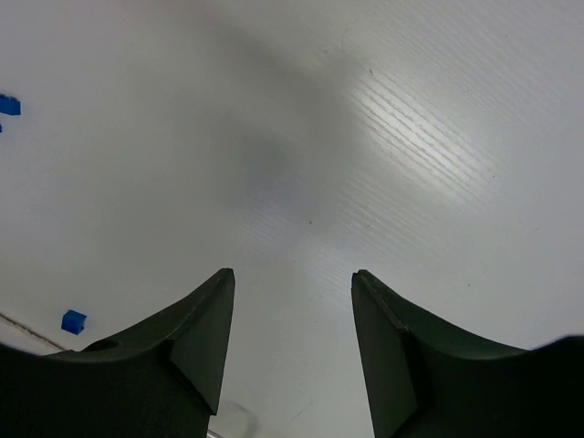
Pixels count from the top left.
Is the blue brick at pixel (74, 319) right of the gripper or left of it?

left

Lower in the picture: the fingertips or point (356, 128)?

the fingertips

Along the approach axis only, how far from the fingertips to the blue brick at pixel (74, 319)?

approx. 0.059 m

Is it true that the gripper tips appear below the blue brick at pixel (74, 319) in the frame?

no

